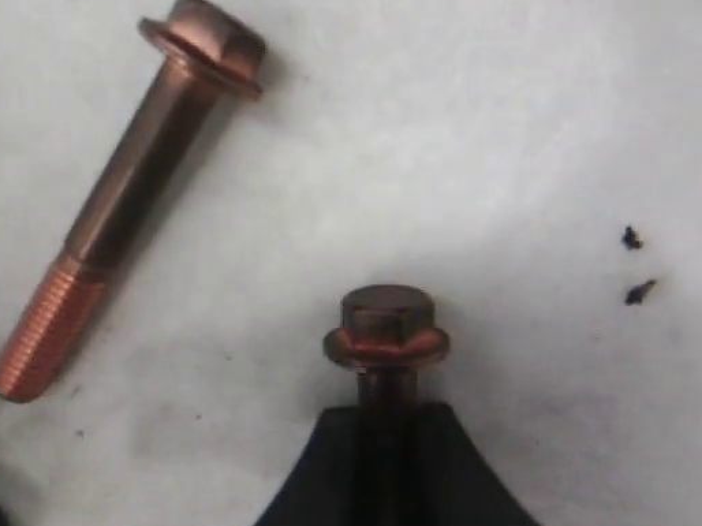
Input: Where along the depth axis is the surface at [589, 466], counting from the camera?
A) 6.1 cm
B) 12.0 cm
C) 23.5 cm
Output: B
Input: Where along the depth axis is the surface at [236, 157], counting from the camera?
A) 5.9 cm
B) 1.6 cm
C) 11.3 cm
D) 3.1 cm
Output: C
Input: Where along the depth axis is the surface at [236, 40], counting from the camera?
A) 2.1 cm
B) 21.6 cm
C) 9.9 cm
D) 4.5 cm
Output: C
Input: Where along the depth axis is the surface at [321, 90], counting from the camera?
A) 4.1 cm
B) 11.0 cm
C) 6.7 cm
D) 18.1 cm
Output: B
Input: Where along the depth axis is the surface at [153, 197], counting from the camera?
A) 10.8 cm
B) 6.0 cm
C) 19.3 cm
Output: A
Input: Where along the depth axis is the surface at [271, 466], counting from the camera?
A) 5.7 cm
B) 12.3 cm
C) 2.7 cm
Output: B
